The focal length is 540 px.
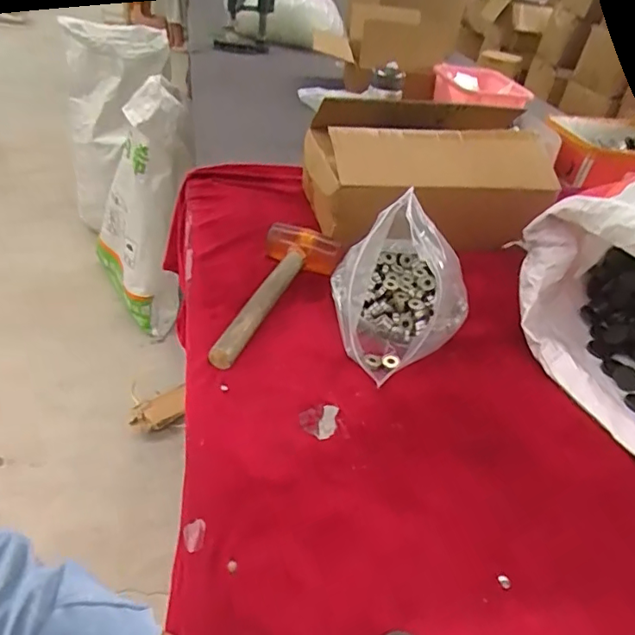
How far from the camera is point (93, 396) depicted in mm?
1573

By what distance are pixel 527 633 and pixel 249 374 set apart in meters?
0.347

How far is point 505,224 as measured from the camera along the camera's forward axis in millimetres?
851

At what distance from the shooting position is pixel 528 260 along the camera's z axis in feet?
2.310

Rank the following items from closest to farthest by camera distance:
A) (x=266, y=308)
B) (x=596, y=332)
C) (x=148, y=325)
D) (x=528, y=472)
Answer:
(x=528, y=472)
(x=266, y=308)
(x=596, y=332)
(x=148, y=325)

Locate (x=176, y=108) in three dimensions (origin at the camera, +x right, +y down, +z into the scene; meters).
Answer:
(-0.355, -0.526, 1.355)

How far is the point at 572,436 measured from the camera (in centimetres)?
57.8

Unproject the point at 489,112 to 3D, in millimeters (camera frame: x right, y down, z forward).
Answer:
(297, -354, 930)

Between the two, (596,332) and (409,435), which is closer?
(409,435)

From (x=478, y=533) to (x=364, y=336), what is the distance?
25.1 centimetres

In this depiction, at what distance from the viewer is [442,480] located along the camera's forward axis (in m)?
0.518

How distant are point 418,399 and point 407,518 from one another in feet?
0.463

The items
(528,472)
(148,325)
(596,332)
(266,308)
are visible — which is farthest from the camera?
(148,325)

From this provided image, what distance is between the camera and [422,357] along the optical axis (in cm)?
65.0

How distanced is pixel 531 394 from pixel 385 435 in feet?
0.622

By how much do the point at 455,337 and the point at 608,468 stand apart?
0.215 meters

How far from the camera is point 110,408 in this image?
154.8 cm

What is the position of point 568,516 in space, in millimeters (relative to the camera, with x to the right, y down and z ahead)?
(238, 188, 510)

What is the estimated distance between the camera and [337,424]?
563mm

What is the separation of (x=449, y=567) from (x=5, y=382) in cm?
126.1

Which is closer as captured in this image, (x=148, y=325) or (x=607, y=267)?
(x=607, y=267)

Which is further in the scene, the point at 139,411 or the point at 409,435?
the point at 139,411

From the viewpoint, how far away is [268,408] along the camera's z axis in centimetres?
55.9
